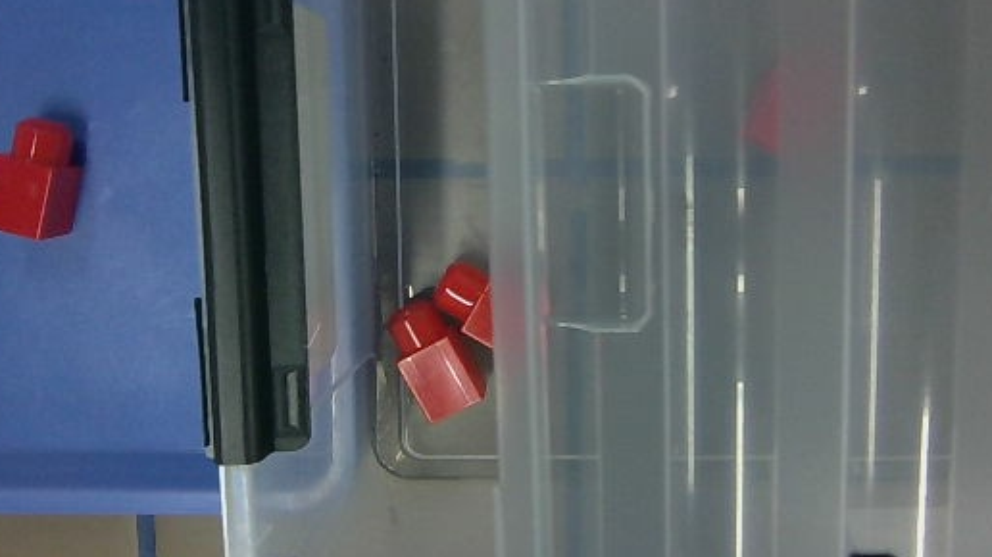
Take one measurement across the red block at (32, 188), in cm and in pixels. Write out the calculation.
Actual size ≈ 6.0 cm
Opposite edges: (24, 237), (45, 119)
Size in pixels = √((45 - 24)² + (237 - 119)²) = 120 px
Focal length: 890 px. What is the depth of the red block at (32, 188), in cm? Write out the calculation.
Depth = focal length × actual size / size in pixels = 890 × 6.0 / 120 = 44.5 cm
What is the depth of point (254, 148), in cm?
29.5
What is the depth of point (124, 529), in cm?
49.2
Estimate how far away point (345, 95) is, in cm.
43.3
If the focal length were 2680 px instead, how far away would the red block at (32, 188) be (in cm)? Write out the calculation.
Depth = focal length × actual size / size in pixels = 2680 × 6.0 / 120 = 134.0 cm
